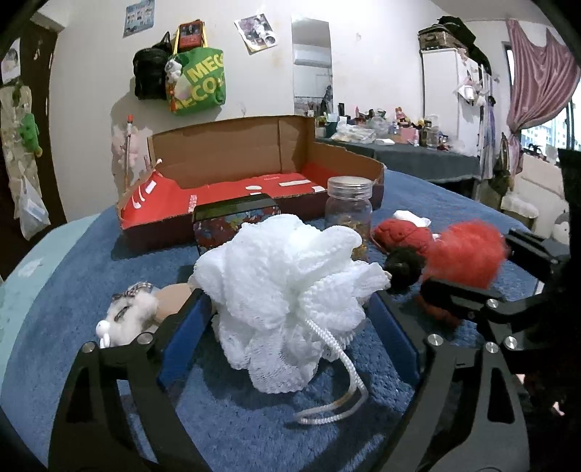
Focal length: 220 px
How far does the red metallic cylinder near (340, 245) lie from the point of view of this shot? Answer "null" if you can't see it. null
